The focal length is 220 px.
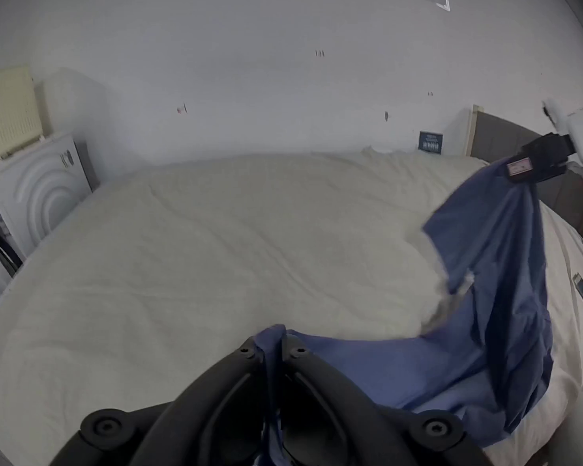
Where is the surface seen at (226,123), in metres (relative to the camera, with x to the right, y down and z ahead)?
(-0.287, -0.505, 0.924)

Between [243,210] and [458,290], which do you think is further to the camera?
[243,210]

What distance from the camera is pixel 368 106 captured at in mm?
942

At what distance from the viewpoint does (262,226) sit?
47.5 centimetres

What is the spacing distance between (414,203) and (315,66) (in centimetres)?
73.6

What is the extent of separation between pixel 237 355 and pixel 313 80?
1.072 metres

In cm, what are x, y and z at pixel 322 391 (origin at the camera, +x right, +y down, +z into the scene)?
(1.2, 5.2, 6.2)

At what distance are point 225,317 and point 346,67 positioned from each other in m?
1.083

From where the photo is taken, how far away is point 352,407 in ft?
0.174

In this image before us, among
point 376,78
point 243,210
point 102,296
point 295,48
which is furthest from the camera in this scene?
point 376,78

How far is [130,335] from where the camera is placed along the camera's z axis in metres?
0.256

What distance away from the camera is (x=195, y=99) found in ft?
2.750

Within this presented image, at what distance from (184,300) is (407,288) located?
35.9cm

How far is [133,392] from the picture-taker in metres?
0.190

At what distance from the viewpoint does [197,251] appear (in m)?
0.409

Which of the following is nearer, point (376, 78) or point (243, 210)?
point (243, 210)

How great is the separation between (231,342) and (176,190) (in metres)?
0.565

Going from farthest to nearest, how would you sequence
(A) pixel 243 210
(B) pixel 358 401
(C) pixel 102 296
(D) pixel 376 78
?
(D) pixel 376 78, (A) pixel 243 210, (C) pixel 102 296, (B) pixel 358 401

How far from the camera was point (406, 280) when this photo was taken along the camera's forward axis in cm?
34.7

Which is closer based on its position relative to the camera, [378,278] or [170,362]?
[170,362]

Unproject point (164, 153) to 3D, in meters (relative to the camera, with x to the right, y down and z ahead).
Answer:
(-0.623, -0.406, 0.955)

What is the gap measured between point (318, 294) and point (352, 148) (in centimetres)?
92.9

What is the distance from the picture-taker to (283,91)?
34.34 inches
